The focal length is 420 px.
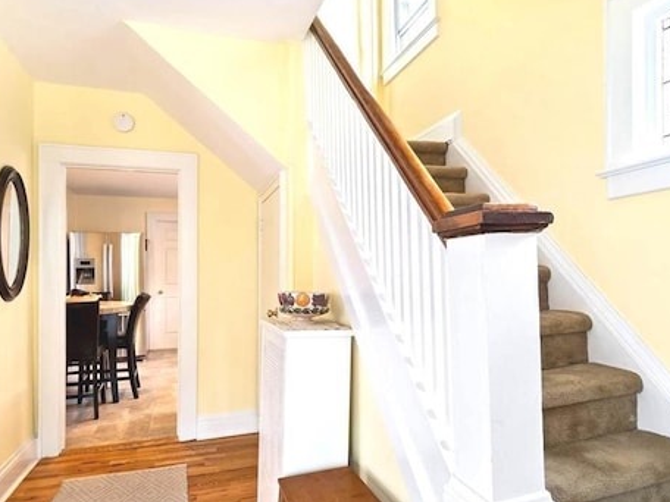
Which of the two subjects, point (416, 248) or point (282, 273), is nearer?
point (416, 248)

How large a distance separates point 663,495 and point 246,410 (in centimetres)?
272

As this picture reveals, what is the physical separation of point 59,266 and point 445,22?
3.25m

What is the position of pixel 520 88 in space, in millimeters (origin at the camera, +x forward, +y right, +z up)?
(2318, 1019, 885)

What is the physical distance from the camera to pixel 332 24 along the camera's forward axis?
3.78 m

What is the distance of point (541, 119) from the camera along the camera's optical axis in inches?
85.9

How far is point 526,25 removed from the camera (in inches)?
90.2

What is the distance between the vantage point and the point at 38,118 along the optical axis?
3.06 m

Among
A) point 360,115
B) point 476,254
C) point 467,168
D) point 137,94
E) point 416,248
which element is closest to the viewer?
point 476,254

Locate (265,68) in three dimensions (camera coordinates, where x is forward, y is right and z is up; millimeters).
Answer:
(2690, -441, 1152)

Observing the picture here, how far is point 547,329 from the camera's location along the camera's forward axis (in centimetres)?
170

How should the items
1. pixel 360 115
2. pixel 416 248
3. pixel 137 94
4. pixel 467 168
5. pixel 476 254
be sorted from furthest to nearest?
pixel 137 94, pixel 467 168, pixel 360 115, pixel 416 248, pixel 476 254

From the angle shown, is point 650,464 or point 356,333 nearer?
point 650,464

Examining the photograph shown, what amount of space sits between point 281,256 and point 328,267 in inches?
22.0

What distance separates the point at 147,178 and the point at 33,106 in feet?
7.75

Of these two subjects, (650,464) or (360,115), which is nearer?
(650,464)

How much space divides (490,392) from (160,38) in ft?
8.55

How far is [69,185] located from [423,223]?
6.10 metres

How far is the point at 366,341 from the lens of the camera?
1.70 metres

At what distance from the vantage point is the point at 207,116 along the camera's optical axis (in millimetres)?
2840

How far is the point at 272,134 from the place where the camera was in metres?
2.65

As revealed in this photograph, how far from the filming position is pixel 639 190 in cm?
165

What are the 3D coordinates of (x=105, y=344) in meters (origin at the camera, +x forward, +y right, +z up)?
(4.10, -2.28, -0.93)
